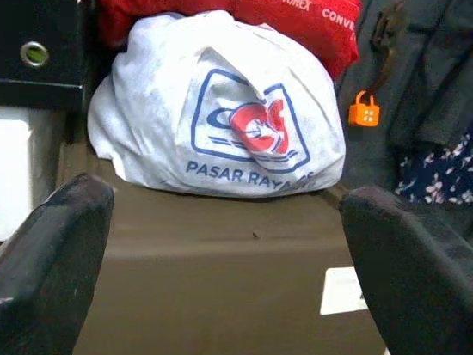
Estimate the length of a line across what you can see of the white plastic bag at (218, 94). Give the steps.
True size ≈ 23.7 cm
Edge pixels: (213, 194), (223, 12)
Size in the image = √((223 − 213)² + (194 − 12)²) = 182 px
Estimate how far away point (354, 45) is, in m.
0.51
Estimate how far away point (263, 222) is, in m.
0.40
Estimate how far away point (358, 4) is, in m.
0.48
